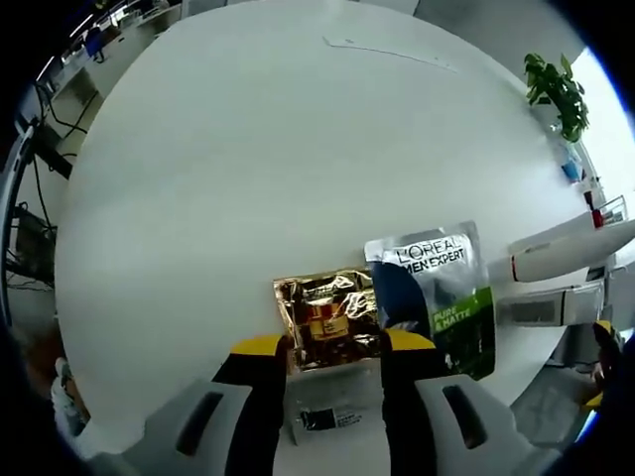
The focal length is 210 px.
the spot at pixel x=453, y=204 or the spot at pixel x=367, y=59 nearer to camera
The spot at pixel x=453, y=204
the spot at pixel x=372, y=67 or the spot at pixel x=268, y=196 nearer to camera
The spot at pixel x=268, y=196
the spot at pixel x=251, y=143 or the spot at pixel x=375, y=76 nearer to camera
The spot at pixel x=251, y=143
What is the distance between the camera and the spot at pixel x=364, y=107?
184 millimetres
